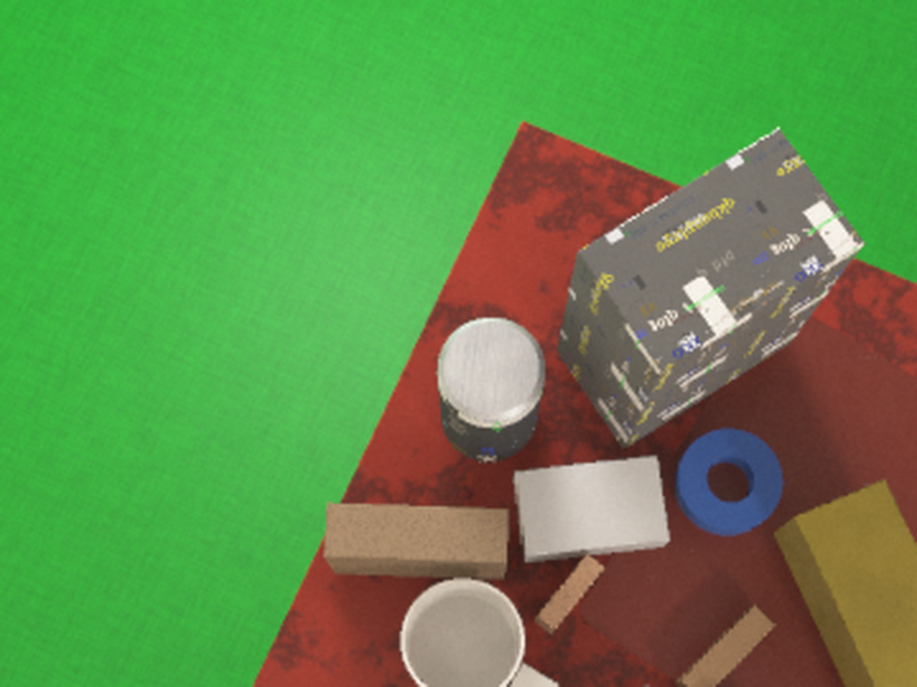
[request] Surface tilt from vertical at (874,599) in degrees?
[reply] 90
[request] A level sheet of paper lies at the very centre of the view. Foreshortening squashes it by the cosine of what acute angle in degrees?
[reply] 17
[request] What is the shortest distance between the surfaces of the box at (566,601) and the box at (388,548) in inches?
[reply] 1.3
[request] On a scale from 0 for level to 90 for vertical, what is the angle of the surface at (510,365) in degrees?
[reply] 0
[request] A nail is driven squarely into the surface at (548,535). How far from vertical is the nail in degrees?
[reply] 0
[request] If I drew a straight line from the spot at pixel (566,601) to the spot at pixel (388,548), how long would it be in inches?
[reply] 4.9
